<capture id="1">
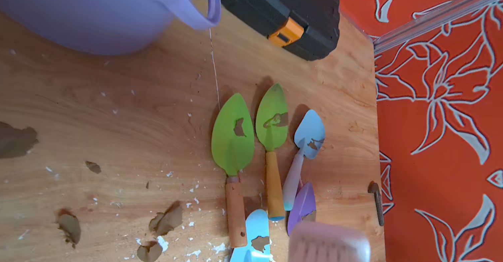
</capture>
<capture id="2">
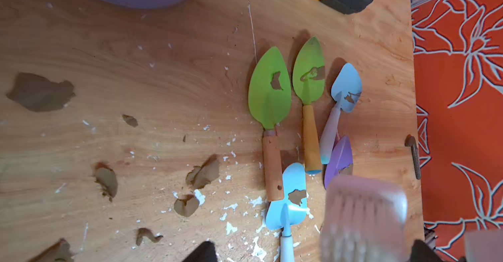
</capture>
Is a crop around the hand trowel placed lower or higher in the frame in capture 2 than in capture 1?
higher

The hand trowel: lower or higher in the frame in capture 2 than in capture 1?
higher

